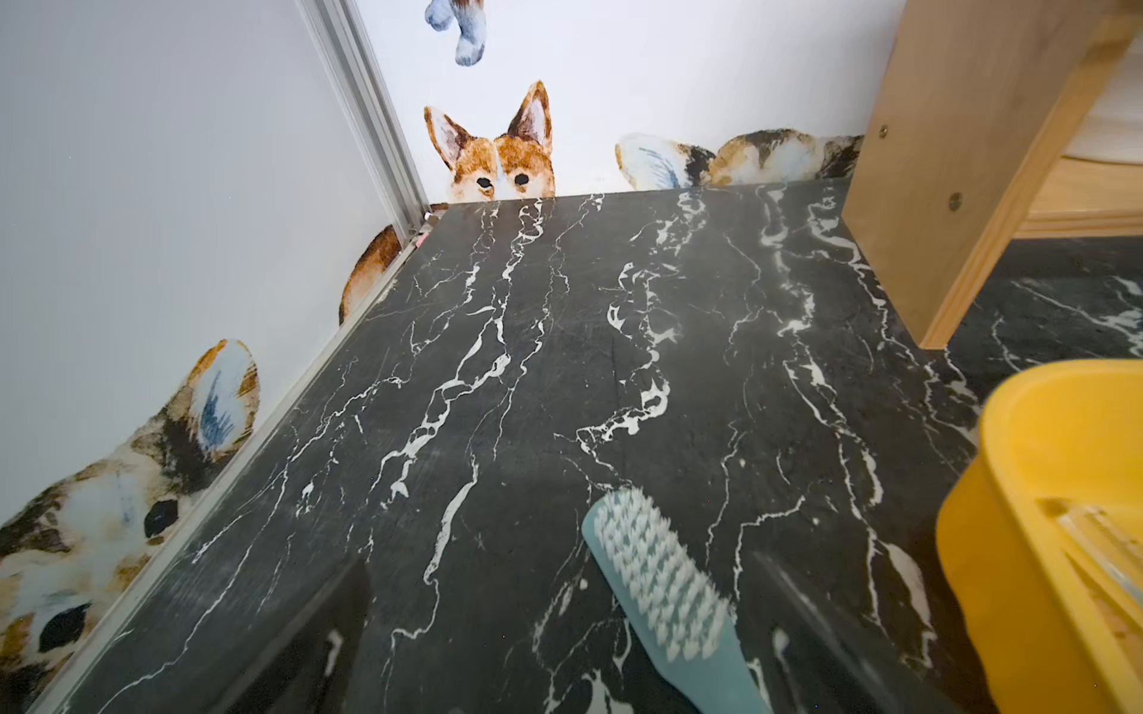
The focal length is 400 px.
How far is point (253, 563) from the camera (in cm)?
20.3
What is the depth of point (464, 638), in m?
0.165
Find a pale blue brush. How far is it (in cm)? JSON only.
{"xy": [680, 618], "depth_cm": 14.8}
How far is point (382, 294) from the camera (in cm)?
37.0
